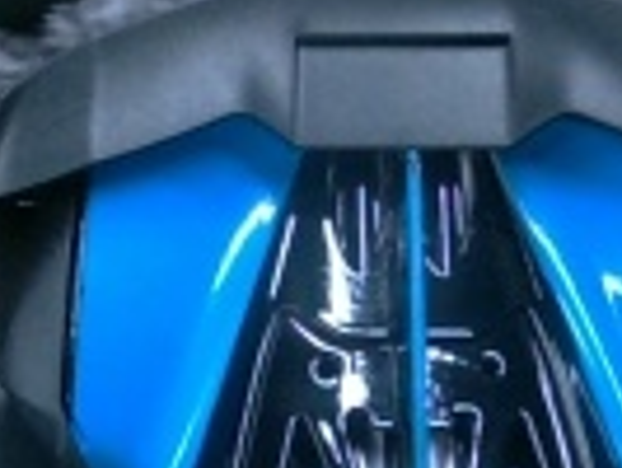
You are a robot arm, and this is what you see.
Please tell me the depth of pixel (147, 166) as seen from the camera.
Answer:
0.080 m
Tell me the distance from the viewpoint to pixel (296, 16).
Answer:
0.082 m
Is pixel (184, 72) in excess of 0.05 m from the lens?
Answer:
yes
So how far away from us is pixel (540, 142) in this picture?
Answer:
0.083 m
